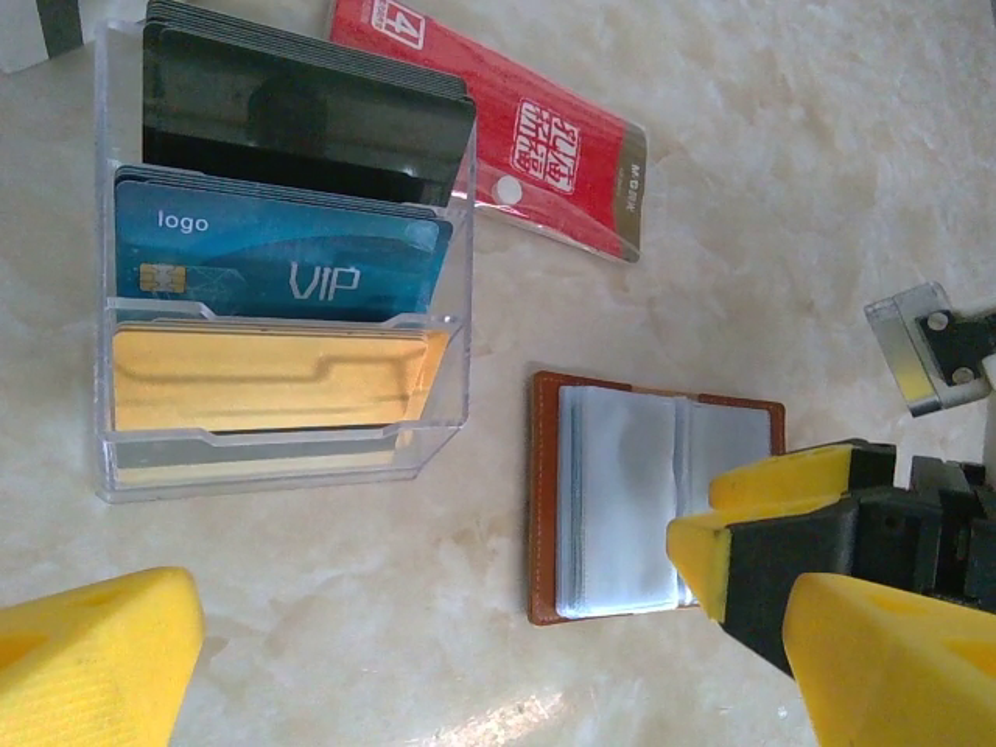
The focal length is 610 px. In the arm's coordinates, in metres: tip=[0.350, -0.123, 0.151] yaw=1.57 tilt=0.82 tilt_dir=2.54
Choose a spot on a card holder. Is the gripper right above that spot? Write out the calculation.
Card holder: at (654, 498)
Going straight down, the gripper lands at: (283, 543)
Gap right in the picture ≈ 0.161 m
Gap up in the picture ≈ 0.017 m
Picture right, in the arm's axes = (cos(yaw), sin(yaw)) = (cos(1.57), sin(1.57)) = (0.001, 1.000)
Picture up, in the arm's axes = (-sin(yaw), cos(yaw)) = (-1.000, 0.001)
Move = gap right × picture right + gap up × picture up = 0.161 × (0.001, 1.000) + 0.017 × (-1.000, 0.001) = (-0.017, 0.161) m
Target = tip + move = (0.350, -0.123) + (-0.017, 0.161) = (0.333, 0.038) m
Length of the move = √((-0.017)² + 0.161²) = 0.162 m
Lined up (within 0.02 m)? 0.162 ≥ 0.02, so no
